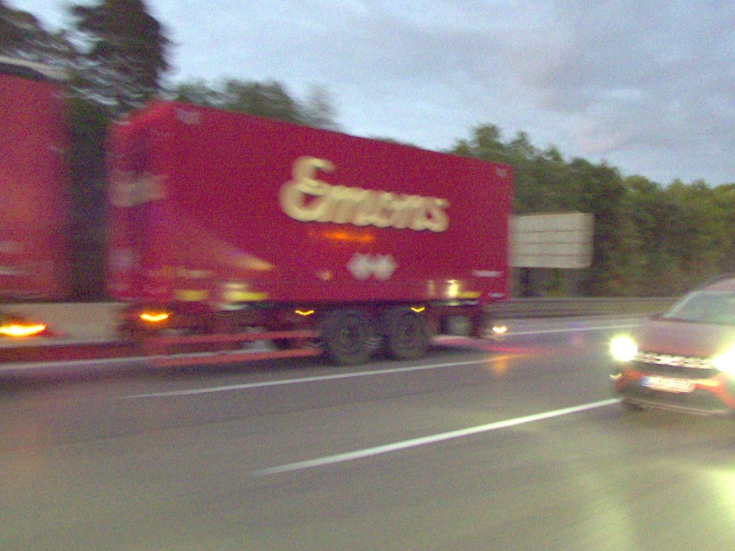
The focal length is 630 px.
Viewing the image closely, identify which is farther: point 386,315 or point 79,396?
point 386,315

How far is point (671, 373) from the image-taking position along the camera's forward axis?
6.51 meters

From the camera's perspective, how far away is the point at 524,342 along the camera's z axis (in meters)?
15.3

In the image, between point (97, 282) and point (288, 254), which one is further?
point (288, 254)

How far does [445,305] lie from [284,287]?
4.14m

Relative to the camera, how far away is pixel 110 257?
8754mm

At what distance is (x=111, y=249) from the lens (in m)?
8.74

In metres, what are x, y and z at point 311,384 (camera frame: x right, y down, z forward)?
(-0.77, 1.47, 8.96)

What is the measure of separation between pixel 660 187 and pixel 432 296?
71.7m

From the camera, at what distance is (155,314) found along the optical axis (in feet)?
35.9

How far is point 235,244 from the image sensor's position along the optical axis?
32.1ft

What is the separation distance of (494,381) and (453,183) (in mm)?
4613

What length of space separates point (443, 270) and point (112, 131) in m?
6.30

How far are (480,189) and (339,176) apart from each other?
3.45 metres

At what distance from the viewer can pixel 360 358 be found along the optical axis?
441 inches

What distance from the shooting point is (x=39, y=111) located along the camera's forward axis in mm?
8234

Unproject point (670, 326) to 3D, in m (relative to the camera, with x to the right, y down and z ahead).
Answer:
(3.43, 0.55, 6.98)

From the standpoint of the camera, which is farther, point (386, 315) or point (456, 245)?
point (456, 245)

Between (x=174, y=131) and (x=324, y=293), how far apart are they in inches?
138

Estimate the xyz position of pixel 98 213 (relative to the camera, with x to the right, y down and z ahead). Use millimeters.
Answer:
(-3561, -788, 8661)

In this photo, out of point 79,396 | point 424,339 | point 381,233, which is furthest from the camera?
point 424,339

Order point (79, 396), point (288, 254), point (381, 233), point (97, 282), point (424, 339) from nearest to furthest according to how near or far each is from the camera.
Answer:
1. point (79, 396)
2. point (97, 282)
3. point (288, 254)
4. point (381, 233)
5. point (424, 339)

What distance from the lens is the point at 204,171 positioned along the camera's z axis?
31.1 feet
